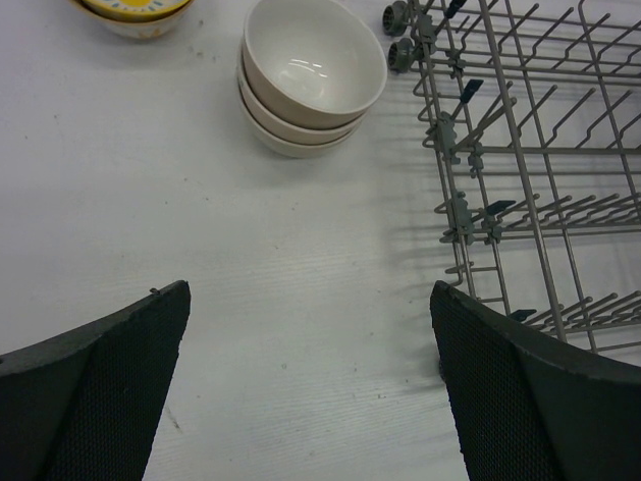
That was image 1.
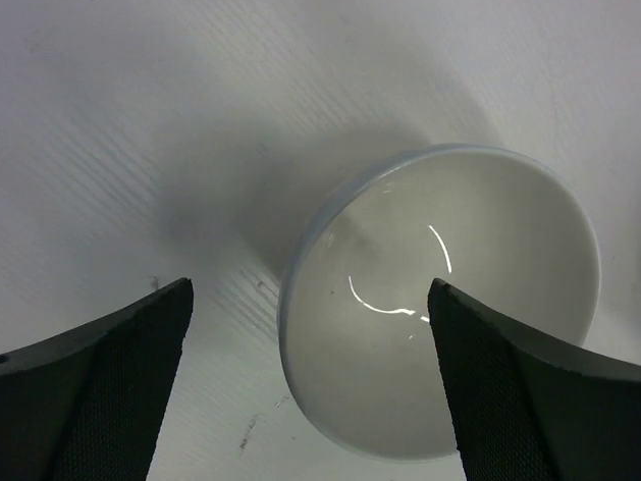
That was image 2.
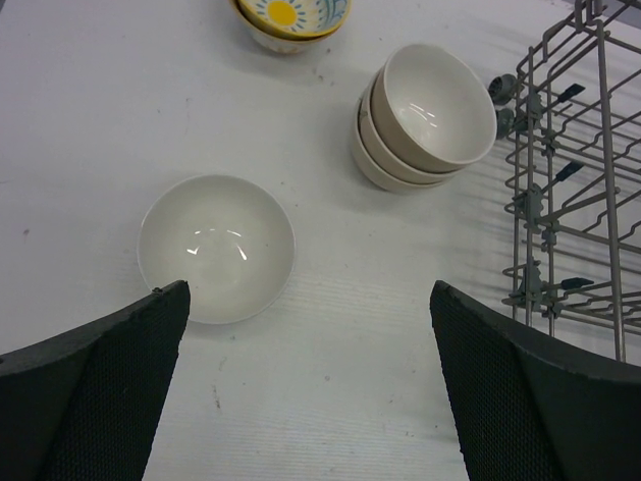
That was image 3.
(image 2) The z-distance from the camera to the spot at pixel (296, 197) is 17.4 centimeters.
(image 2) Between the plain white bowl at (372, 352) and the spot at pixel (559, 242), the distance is 9.7 centimeters.
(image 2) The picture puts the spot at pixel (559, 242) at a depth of 14.3 centimeters.
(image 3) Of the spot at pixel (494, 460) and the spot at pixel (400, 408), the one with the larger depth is the spot at pixel (400, 408).
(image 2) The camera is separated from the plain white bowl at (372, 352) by 19.5 centimeters.
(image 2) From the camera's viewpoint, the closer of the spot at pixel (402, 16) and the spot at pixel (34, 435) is the spot at pixel (34, 435).
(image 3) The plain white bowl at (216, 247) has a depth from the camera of 36.0 centimeters.
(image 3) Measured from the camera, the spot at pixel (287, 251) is 32.8 centimeters away.
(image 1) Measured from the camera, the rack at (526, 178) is 25.3 centimeters away.
